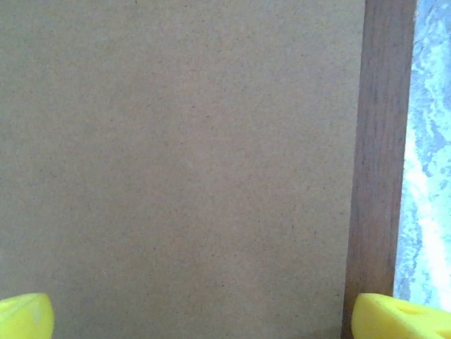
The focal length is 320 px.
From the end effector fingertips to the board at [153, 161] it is 53 millimetres.
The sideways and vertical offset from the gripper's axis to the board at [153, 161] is 17 millimetres to the left and 34 millimetres up.
